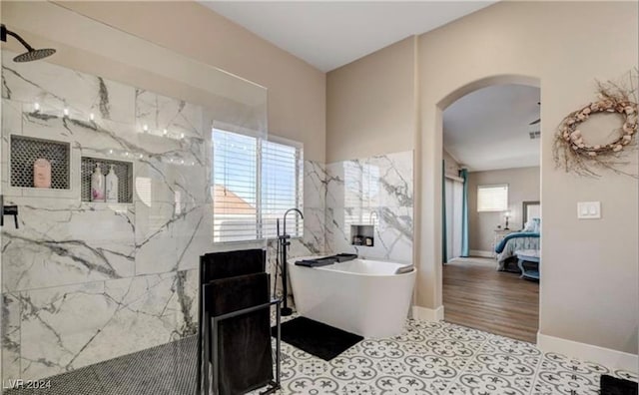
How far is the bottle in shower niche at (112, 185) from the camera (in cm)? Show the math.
Endpoints: (112, 164), (111, 202)
Real size ~ 27.1 cm
Size in pixels = sqrt((112 - 111)**2 + (202 - 164)**2) = 38 px
Focal length ~ 310 px
Distance = focal length * real size / size in pixels = 310 * 27.1 / 38 = 221.1 cm
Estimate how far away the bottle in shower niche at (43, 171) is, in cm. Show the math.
Endpoints: (42, 157), (42, 188)
Real size ~ 19.1 cm
Size in pixels = 188 - 157 = 31 px
Distance = focal length * real size / size in pixels = 310 * 19.1 / 31 = 191.0 cm
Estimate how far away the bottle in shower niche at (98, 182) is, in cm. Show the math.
Endpoints: (97, 162), (97, 201)
Real size ~ 26.9 cm
Size in pixels = 201 - 162 = 39 px
Distance = focal length * real size / size in pixels = 310 * 26.9 / 39 = 213.8 cm
